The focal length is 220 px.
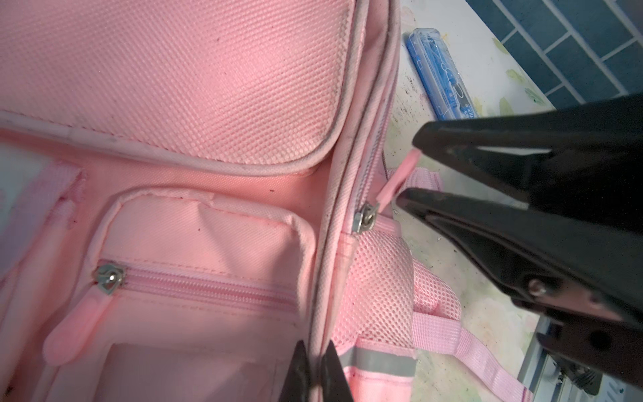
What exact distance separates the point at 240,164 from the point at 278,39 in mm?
52

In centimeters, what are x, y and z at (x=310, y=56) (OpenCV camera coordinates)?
(-0.1, -6.5, 9.6)

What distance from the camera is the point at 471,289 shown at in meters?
0.249

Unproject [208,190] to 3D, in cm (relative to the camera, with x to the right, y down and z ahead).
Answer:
(-4.7, -1.2, 10.2)

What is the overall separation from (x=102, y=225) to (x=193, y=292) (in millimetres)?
47

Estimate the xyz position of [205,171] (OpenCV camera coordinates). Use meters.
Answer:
(-0.045, -0.019, 0.093)

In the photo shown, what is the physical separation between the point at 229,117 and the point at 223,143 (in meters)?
0.011

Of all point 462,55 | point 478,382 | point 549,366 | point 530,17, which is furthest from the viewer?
point 530,17

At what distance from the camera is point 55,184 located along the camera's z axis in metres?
0.095

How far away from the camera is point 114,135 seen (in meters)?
0.089

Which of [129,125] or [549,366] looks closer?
[129,125]

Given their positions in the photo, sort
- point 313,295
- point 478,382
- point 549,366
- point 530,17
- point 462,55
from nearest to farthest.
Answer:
point 313,295 → point 478,382 → point 549,366 → point 462,55 → point 530,17

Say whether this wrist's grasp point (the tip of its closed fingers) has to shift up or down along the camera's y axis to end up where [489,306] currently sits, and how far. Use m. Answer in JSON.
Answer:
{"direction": "down", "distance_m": 0.039}

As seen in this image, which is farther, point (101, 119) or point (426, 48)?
point (426, 48)

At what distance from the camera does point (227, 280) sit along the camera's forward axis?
0.341ft

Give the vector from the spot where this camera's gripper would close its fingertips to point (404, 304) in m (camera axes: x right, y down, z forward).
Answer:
(0.053, -0.005, 0.035)

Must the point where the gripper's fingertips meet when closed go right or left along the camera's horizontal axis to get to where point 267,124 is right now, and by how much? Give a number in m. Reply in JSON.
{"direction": "left", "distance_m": 0.018}

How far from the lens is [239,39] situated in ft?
0.305

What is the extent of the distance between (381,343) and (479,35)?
0.495 m

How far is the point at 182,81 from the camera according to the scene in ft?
0.297

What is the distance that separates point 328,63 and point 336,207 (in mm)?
60

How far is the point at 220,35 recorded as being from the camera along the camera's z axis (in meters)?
0.092

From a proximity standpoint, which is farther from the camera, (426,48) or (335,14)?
(426,48)

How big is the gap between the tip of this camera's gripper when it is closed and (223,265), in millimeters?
51

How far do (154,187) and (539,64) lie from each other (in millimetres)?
639

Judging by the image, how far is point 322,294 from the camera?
78mm

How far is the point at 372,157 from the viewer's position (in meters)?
0.086
